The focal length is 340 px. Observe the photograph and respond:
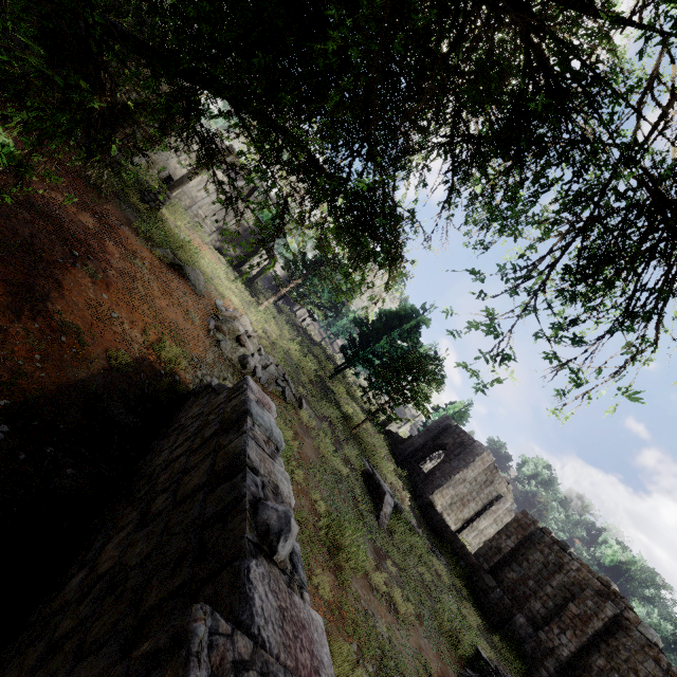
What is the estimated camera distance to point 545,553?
749 inches

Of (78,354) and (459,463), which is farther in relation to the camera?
(459,463)

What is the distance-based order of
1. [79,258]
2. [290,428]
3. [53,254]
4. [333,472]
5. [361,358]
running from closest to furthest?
1. [53,254]
2. [79,258]
3. [290,428]
4. [333,472]
5. [361,358]

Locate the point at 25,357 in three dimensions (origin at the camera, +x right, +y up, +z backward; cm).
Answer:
(-468, -28, -507)

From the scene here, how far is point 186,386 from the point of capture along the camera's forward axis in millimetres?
8688

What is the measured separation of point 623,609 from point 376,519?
40.3ft

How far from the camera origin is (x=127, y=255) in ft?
32.0

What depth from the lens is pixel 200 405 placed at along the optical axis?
247 inches

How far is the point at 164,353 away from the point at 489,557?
22004 mm

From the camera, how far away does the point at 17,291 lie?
18.4 feet

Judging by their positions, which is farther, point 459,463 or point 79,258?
point 459,463

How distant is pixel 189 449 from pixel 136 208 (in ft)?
39.6

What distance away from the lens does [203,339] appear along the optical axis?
10.9m

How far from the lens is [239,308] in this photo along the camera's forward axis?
1686 cm

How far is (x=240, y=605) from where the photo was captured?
1804 mm

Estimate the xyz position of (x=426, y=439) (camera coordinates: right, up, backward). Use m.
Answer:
(7.79, -8.91, -29.86)

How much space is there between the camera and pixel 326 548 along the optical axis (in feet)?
29.0

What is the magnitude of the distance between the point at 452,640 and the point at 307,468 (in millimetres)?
7932

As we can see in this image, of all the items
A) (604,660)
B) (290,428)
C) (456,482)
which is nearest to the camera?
(290,428)

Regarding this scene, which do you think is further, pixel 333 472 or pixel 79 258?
pixel 333 472

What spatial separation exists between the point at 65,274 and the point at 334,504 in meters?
9.91

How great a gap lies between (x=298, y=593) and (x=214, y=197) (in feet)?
95.6

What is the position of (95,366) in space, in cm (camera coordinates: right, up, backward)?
(-445, -51, -620)
